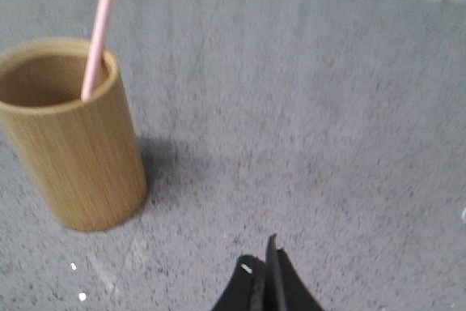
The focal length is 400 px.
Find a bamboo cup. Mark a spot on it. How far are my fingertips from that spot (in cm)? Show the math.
Where the fingertips would meet: at (266, 284), depth ≈ 11.7 cm
Bamboo cup: at (76, 146), depth ≈ 25.5 cm
Forward = object depth − fingertip depth = 25.5 − 11.7 = 13.8 cm
Right of the fingertips ≈ -11.7 cm
Down from the fingertips ≈ -5.0 cm
Straight-line distance = √(forward² + right² + down²) = √(13.8² + (-11.7)² + (-5.0)²) = 18.8 cm
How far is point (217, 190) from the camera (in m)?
0.364
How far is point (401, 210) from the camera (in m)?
0.361
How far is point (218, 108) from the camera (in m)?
0.437
